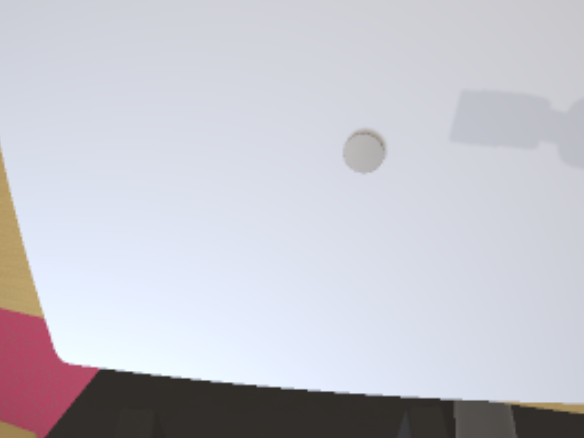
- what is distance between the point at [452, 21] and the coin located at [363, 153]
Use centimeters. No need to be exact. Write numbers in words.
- nine centimetres
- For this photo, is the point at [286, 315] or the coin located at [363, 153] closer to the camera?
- the coin located at [363, 153]
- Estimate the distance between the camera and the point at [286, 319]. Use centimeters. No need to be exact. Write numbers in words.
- thirty-three centimetres
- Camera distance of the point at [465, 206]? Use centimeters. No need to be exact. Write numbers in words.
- twenty-eight centimetres
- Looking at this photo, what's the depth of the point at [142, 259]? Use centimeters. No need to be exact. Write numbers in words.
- thirty-four centimetres
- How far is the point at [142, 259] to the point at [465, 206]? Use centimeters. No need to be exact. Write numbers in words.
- twenty-one centimetres
